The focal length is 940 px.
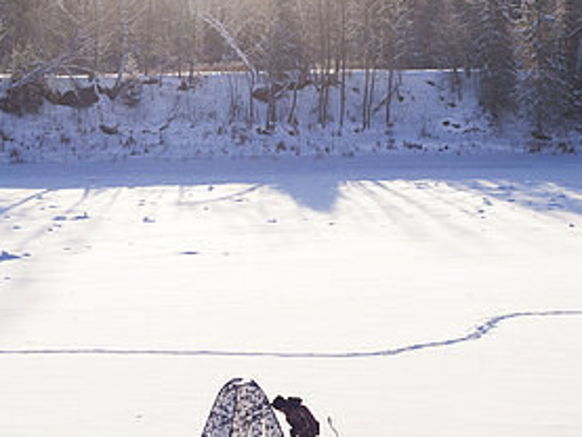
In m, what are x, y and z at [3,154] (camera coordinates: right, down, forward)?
(-9.83, -2.21, 31.40)

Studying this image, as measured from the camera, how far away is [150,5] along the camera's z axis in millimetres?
49637

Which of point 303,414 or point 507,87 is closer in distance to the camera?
point 303,414

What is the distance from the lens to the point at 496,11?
4168 cm

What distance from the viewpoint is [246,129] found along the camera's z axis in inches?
1420

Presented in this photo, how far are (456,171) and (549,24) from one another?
12062 mm

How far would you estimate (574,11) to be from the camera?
43.2 meters

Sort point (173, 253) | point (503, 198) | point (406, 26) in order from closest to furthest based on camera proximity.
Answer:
point (173, 253) < point (503, 198) < point (406, 26)

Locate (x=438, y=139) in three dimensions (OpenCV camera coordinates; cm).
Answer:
(571, -306, 3759)

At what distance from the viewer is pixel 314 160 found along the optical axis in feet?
108

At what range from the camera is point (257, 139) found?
35266 mm

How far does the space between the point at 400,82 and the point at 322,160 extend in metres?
11.4

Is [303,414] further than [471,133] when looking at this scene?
No

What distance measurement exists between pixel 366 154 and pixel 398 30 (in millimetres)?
9530

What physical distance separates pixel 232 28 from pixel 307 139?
11.8m

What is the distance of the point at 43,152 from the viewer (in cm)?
3200

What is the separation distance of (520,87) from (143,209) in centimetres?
2388

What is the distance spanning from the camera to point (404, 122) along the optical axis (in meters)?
40.1

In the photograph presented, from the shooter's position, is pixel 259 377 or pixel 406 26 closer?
pixel 259 377

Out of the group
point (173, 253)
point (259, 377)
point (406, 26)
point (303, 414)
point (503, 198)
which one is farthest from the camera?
point (406, 26)

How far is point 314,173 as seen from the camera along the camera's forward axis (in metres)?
28.9

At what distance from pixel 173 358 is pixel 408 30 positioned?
41.5m

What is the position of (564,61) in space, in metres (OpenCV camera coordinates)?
(10.99, -6.30, 39.57)
